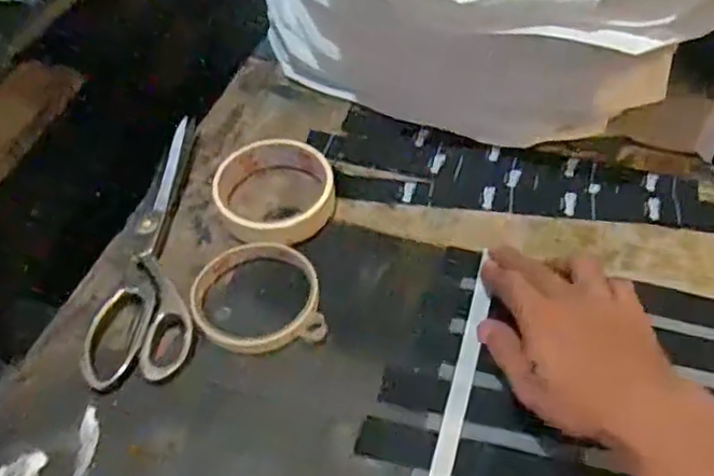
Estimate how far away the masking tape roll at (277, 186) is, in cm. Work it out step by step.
Edge pixels: (211, 192), (335, 192)
Real size parallel to the image plane ~ 9.3 cm
Size in pixels = 335 - 211 = 124 px
Focal length ~ 700 px
Distance = focal length * real size / size in pixels = 700 * 9.3 / 124 = 52.5 cm
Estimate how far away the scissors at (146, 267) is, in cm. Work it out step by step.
Edge pixels: (195, 124), (84, 379)
Real size parallel to the image plane ~ 20.1 cm
Size in pixels = sqrt((195 - 84)**2 + (379 - 124)**2) = 278 px
Distance = focal length * real size / size in pixels = 700 * 20.1 / 278 = 50.6 cm
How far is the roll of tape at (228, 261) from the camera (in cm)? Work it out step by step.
Edge pixels: (189, 296), (319, 296)
Real size parallel to the image plane ~ 8.9 cm
Size in pixels = 319 - 189 = 130 px
Distance = focal length * real size / size in pixels = 700 * 8.9 / 130 = 47.9 cm
